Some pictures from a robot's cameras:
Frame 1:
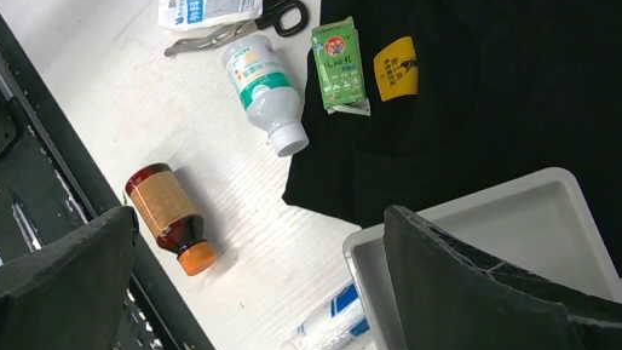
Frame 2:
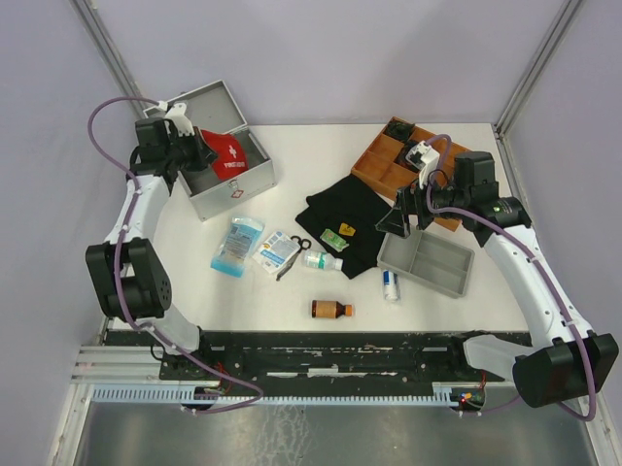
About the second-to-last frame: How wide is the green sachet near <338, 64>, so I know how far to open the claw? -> My estimate is 33 mm.
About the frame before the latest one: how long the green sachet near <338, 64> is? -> close to 70 mm
